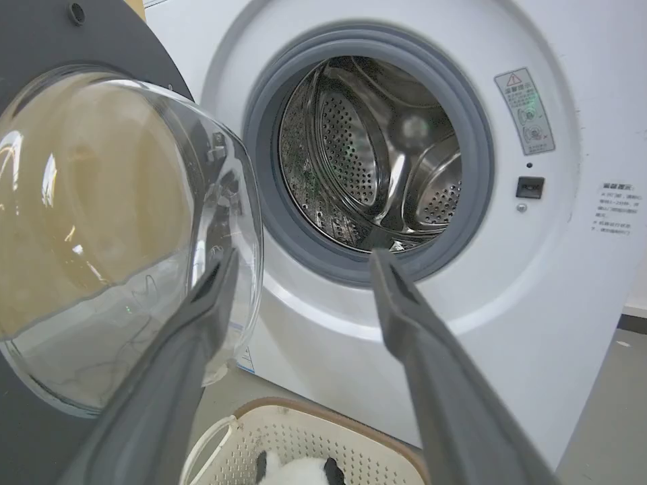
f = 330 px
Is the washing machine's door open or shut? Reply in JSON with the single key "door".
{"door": "open"}
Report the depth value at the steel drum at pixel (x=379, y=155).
79.1 cm
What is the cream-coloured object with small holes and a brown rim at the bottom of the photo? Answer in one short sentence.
It is a basket.
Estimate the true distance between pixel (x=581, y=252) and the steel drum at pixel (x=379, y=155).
52.3 cm
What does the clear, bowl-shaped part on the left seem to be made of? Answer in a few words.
Clear glass or plastic
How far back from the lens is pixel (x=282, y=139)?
53.2 cm
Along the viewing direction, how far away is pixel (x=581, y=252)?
32.8 cm
